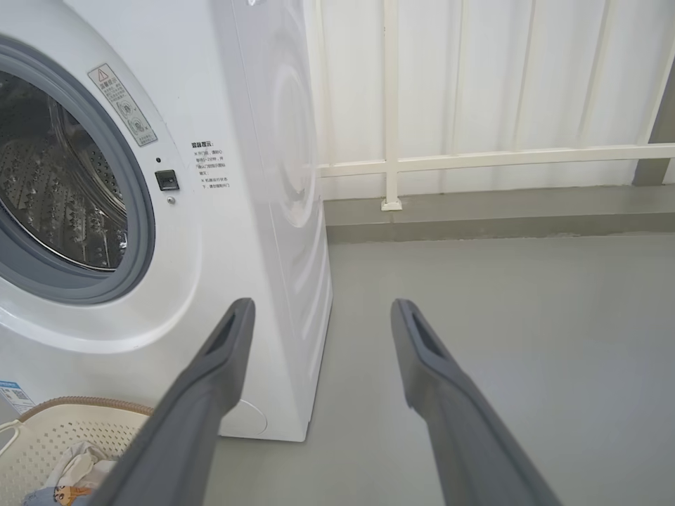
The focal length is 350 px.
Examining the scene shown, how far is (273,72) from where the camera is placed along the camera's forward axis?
390mm

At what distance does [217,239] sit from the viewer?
360 millimetres

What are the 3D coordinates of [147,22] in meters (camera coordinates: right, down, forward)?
(-0.154, -0.189, 0.263)

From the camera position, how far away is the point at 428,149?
1109 mm

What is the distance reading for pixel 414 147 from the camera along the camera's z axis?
3.636 feet

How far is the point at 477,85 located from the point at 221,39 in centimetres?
94.2

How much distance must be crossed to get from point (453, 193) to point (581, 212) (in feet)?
1.22

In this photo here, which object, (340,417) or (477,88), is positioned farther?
(477,88)

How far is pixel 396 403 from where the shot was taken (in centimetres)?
60.7

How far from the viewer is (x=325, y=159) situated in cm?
111.3

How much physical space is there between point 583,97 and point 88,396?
1.38 meters

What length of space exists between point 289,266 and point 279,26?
29.6 centimetres

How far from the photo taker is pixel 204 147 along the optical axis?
1.025 ft

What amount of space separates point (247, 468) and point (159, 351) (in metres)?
0.24

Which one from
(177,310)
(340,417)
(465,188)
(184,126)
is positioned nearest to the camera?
(184,126)

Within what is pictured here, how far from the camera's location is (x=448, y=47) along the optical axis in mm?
970

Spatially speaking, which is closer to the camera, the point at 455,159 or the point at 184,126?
the point at 184,126

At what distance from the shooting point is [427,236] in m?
1.10

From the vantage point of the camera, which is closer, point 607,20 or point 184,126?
point 184,126

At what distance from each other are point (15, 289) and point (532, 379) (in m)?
0.84

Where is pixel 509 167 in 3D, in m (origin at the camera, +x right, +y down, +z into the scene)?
(0.565, -0.282, 1.177)

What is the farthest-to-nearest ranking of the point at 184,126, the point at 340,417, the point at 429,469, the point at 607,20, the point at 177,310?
1. the point at 607,20
2. the point at 340,417
3. the point at 429,469
4. the point at 177,310
5. the point at 184,126

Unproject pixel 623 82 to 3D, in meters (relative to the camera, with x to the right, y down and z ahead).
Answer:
(0.800, -0.478, 0.988)
